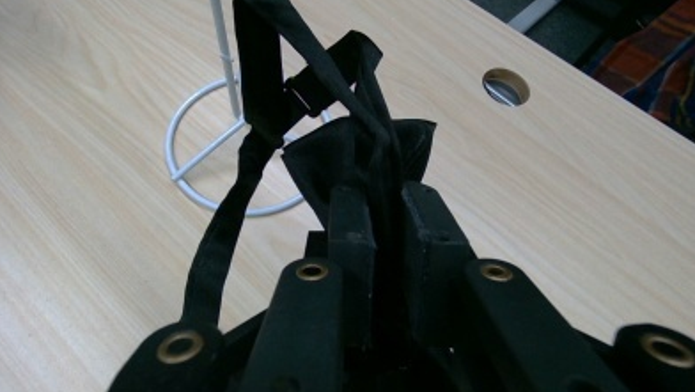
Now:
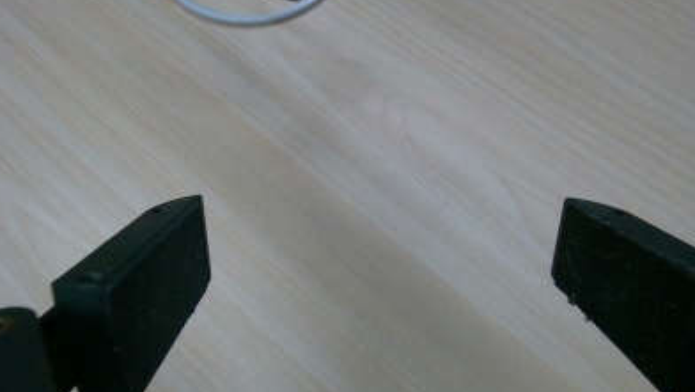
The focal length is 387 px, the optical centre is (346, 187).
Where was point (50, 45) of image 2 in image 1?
[56, 222]
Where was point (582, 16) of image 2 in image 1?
[524, 224]
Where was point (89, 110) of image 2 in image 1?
[85, 293]
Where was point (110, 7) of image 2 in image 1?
[118, 188]
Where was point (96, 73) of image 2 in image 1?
[97, 254]
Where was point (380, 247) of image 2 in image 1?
out of view
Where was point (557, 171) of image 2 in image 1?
hidden
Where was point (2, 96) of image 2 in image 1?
[0, 274]
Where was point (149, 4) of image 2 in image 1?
[155, 187]
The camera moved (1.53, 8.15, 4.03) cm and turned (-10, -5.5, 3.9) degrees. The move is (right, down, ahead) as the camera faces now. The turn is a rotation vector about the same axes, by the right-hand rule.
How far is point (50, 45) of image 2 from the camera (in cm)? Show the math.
Same point in image 1: (56, 222)
Lens distortion: small
Corrected for the turn = (56, 222) rotated by (10, 5.5, -3.9) degrees = (112, 171)
Shift in y = 171 - 45 = 126 px
Pixels from centre = 171 - 187 = -16 px
Depth = (focal length * move down - pixels from centre * move ahead) / shift = (387 * 8.15 - (-16) * 4.03) / 126 = (3154.05 - (-64.48)) / 126 = 3218.53 / 126 = 25.5 cm
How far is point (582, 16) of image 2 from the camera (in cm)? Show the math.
Same point in image 1: (524, 224)
Lens distortion: small
Corrected for the turn = (524, 224) rotated by (10, 5.5, -3.9) degrees = (571, 142)
Shift in y = 142 - 16 = 126 px
Pixels from centre = 142 - 187 = -45 px
Depth = (focal length * move down - pixels from centre * move ahead) / shift = (387 * 8.15 - (-45) * 4.03) / 126 = (3154.05 - (-181.35)) / 126 = 3335.4 / 126 = 26.5 cm
